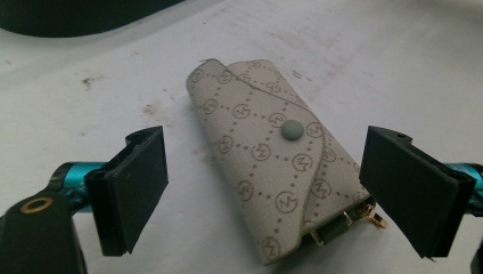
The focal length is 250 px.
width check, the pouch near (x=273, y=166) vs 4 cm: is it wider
Yep
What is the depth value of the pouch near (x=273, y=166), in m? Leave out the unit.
0.106
